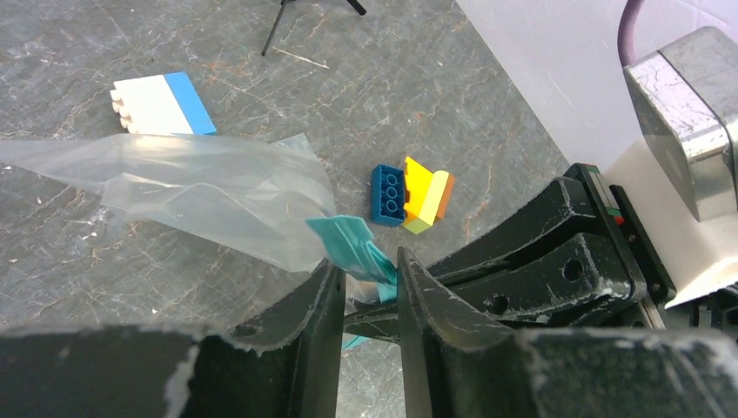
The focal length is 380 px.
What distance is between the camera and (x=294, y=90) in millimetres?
426

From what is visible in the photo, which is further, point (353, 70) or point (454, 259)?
point (353, 70)

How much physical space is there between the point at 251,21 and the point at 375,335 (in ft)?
1.311

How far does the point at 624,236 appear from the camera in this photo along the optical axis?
0.138 meters

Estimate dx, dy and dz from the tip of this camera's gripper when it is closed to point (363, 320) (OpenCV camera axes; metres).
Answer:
(-0.004, 0.035, 0.031)

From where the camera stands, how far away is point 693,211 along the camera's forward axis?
0.114m

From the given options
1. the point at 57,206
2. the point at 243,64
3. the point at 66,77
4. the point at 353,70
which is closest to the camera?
the point at 57,206

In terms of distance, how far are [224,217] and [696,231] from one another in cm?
30.9

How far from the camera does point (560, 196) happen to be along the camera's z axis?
0.467 ft

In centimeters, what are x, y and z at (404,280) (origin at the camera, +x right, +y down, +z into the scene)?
(0.8, 2.1, 10.9)

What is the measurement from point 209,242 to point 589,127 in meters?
0.624

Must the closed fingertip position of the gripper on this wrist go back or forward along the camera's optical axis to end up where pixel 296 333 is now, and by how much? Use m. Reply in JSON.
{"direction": "back", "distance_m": 0.079}

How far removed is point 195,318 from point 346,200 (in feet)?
0.603

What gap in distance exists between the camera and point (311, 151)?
0.408 m

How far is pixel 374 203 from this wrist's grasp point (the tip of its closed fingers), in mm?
262

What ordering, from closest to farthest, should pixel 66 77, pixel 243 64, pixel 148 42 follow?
1. pixel 66 77
2. pixel 148 42
3. pixel 243 64

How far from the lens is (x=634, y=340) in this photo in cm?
3.3

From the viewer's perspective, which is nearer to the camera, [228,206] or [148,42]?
[228,206]

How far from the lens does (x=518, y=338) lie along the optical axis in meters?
0.033

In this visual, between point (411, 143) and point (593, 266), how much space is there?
14.94 inches

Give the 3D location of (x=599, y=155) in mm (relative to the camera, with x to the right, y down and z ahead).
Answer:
(389, -95, 649)

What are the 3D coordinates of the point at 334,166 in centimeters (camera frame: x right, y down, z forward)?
(-4.5, -4.8, 41.5)

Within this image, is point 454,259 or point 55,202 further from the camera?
point 55,202

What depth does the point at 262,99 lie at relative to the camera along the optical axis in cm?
40.2

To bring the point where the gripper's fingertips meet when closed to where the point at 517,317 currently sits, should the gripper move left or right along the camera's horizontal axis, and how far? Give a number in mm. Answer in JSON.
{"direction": "right", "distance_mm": 56}

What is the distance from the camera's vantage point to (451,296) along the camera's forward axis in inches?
3.75

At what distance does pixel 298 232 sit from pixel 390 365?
156mm
